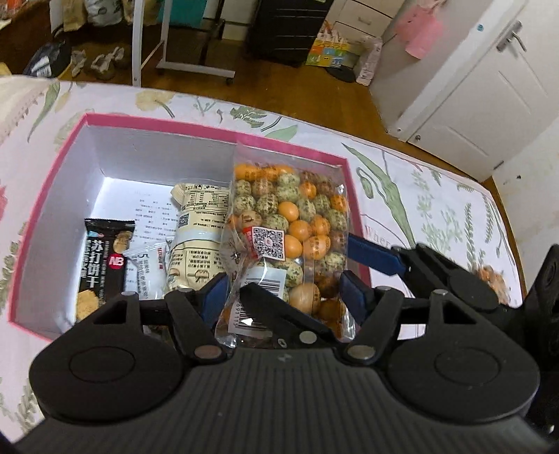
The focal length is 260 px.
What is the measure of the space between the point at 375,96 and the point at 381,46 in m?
0.37

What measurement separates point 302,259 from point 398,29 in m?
1.69

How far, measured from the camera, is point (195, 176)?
29.1 cm

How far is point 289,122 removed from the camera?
0.46m

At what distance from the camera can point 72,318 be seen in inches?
7.74

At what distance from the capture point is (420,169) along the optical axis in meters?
0.54

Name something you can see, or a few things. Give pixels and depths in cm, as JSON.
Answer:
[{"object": "pink box", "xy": [209, 133], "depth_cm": 24.3}]

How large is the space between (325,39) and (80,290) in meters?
1.69

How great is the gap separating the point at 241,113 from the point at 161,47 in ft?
2.95

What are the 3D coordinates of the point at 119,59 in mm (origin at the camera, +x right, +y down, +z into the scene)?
(-823, -792, 929)

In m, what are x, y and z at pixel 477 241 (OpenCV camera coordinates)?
(0.456, 0.058, 0.490)

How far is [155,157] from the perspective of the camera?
259 millimetres

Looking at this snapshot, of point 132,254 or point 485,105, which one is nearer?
point 132,254

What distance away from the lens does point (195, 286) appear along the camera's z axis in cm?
22.3

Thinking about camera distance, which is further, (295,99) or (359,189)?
(295,99)

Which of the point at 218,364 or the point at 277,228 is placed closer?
the point at 218,364

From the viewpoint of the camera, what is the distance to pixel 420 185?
1.663ft

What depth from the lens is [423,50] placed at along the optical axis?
1.03 meters
